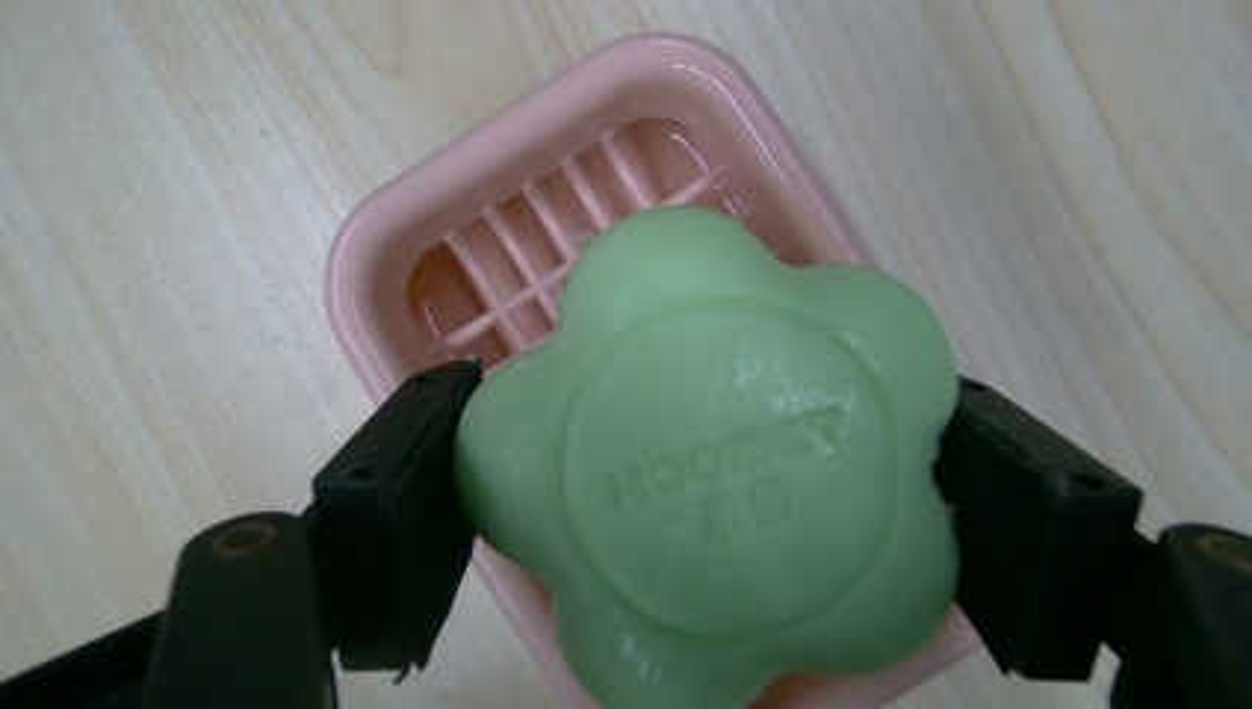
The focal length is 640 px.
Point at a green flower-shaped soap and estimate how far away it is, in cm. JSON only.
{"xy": [710, 474], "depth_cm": 5.9}
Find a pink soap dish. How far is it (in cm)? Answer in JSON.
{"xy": [444, 223], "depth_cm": 11.5}
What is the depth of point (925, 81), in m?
0.139
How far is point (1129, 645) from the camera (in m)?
0.061
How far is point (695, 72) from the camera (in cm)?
10.8
